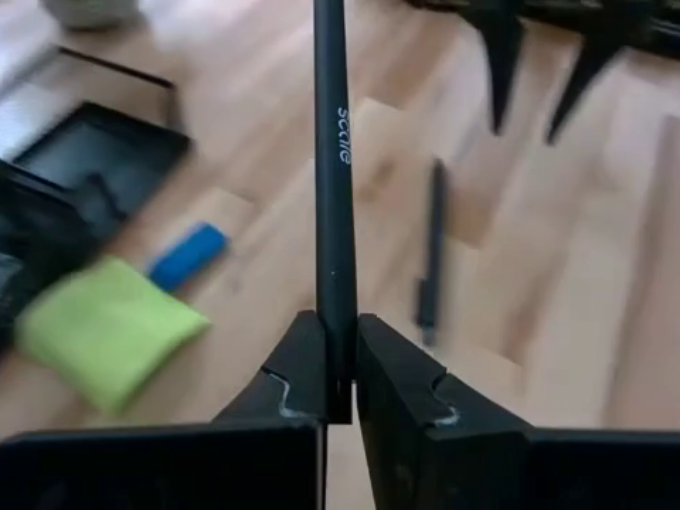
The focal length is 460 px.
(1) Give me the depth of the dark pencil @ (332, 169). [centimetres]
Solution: Approximately 10.8 cm.
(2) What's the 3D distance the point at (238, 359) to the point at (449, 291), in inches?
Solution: Approximately 5.0 in.
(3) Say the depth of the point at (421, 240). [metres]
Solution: Approximately 0.296 m.
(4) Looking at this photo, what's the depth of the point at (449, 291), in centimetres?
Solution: Approximately 27.4 cm.
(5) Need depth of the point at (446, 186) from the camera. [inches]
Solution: Approximately 12.8 in.
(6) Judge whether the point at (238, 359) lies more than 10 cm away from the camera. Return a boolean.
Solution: True
